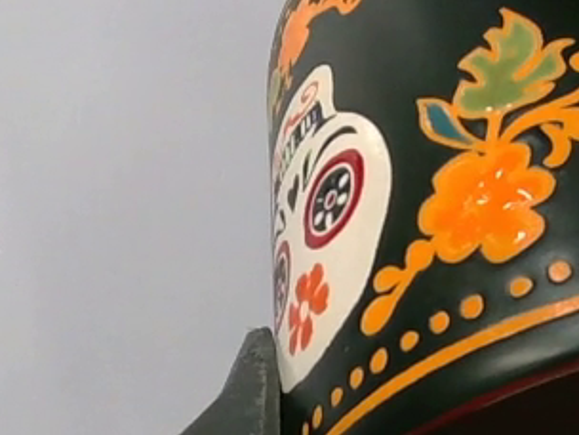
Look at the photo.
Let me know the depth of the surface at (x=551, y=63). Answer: about 0.100 meters
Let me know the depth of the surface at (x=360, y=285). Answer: about 0.101 meters
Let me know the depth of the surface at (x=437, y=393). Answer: about 0.084 meters
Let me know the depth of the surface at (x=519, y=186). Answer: about 0.092 meters
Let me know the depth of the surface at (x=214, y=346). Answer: about 0.528 meters
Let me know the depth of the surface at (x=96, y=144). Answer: about 0.512 meters
